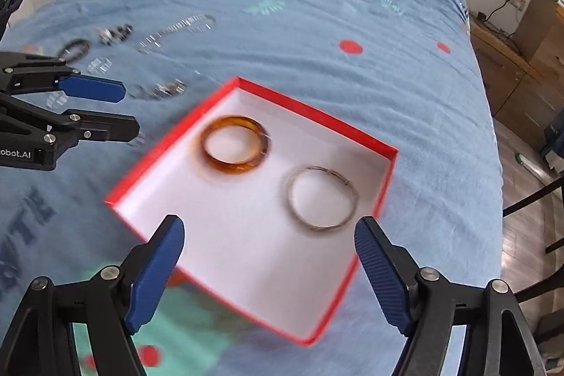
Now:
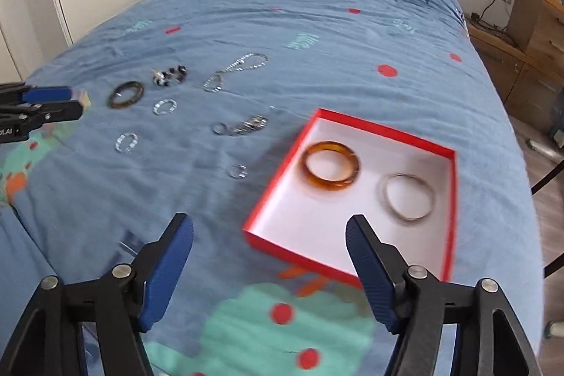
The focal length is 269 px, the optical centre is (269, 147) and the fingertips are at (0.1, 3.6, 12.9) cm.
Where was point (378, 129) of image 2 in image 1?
[301, 109]
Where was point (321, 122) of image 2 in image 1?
[239, 93]
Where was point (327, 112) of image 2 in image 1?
[244, 81]
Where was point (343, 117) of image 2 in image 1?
[262, 89]
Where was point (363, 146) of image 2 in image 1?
[282, 127]
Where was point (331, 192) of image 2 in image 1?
[227, 175]
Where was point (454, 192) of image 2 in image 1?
[380, 200]
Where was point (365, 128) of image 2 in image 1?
[287, 105]
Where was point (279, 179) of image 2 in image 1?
[165, 150]
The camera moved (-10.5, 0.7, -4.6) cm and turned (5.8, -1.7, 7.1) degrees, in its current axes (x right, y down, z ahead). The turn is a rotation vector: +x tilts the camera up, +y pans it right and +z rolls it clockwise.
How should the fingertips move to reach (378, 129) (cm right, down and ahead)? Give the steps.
In image 1: (301, 109)
Lens distortion: too large to triangulate
Depth by eye: about 33.8 cm
Right of the camera: about 14.5 cm
Down from the camera: about -2.4 cm
Offset = (right, down, depth) - fingertips = (14.5, -2.4, 33.8) - (0.1, 3.6, 12.9) = (14.4, -6.0, 20.9) cm
If I closed now, would that point be between the fingertips? no
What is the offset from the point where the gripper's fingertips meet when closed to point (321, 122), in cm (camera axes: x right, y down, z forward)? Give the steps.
In image 1: (239, 93)
Lens distortion: small
Corrected for the turn = (239, 93) rotated by (-5.8, 1.7, -7.1) degrees = (243, 124)
Shift in x = 243 - 321 = -78 px
Pixels from centre = 243 - 269 = -26 px
Depth = (focal length * move right - pixels from centre * move ahead) / shift = (269 * (-10.5) - (-26) * (-4.6)) / (-78) = (-2824.5 - 119.6) / (-78) = -2944.1 / (-78) = 37.7 cm
Right of the camera: about 7.5 cm
Down from the camera: about -3.6 cm
Offset = (right, down, depth) - fingertips = (7.5, -3.6, 37.7) - (0.1, 3.6, 12.9) = (7.4, -7.2, 24.8) cm
If I closed now, would that point be between the fingertips? no
